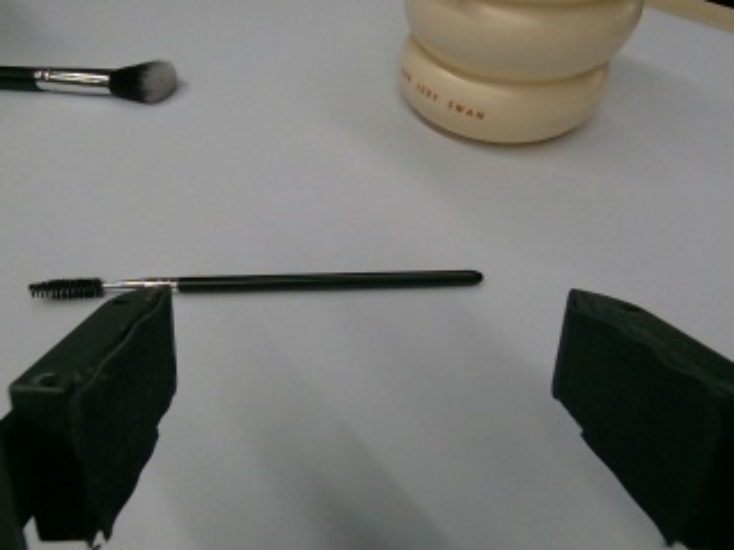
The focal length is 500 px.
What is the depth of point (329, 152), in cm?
24.2
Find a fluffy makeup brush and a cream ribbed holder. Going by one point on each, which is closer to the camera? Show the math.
Fluffy makeup brush: pixel (143, 83), depth ≈ 26.9 cm
Cream ribbed holder: pixel (508, 58), depth ≈ 20.3 cm
Depths: 20.3 < 26.9
Answer: cream ribbed holder
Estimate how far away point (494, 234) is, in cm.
20.3
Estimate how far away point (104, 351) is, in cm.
7.2
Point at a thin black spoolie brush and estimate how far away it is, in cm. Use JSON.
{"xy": [60, 289], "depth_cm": 18.8}
